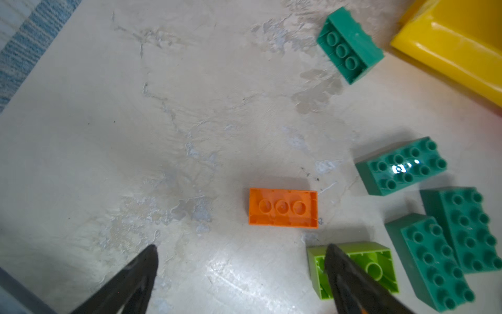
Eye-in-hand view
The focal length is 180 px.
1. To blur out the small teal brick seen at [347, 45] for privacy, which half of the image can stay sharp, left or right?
Left.
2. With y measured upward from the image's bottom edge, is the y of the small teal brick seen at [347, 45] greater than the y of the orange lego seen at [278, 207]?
Yes.
